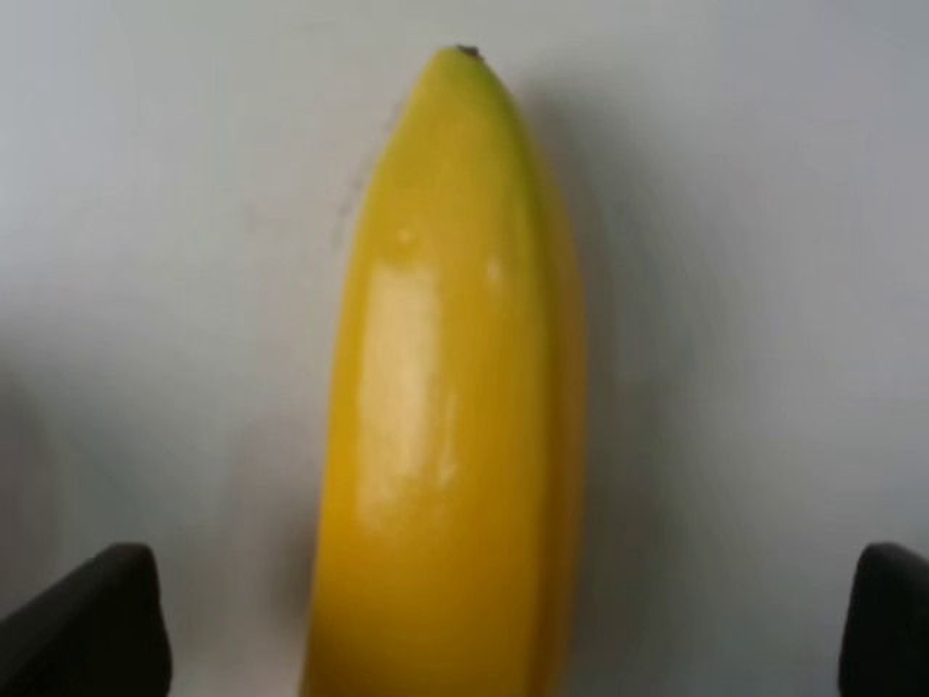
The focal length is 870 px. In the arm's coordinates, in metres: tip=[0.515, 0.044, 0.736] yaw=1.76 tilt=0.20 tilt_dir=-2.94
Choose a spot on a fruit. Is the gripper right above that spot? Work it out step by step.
Fruit: pixel (446, 552)
Where the gripper would land: (495, 579)
Gap right in the image ≈ -0.007 m
Gap up in the image ≈ 0.008 m
Image right, in the arm's axes = (cos(yaw), sin(yaw)) = (cos(1.76), sin(1.76)) = (-0.188, 0.982)
Image up, in the arm's axes = (-sin(yaw), cos(yaw)) = (-0.982, -0.188)
Move = gap right × image right + gap up × image up = -0.007 × (-0.188, 0.982) + 0.008 × (-0.982, -0.188) = (-0.007, -0.008) m
Target = tip + move = (0.515, 0.044) + (-0.007, -0.008) = (0.508, 0.036) m
Distance to move = √((-0.007)² + (-0.008)²) = 0.011 m
Lined up (within 0.02 m)? 0.011 < 0.02, so yes
